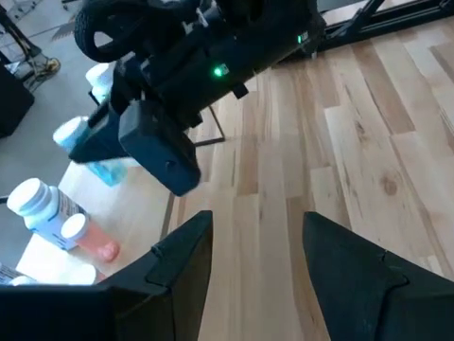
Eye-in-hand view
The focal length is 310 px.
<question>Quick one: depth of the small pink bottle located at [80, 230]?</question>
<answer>I'd estimate 11.4 inches.</answer>
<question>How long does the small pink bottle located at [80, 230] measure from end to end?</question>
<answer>close to 2.5 inches</answer>
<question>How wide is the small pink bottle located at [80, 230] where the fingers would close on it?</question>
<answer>About 1.0 inches.</answer>
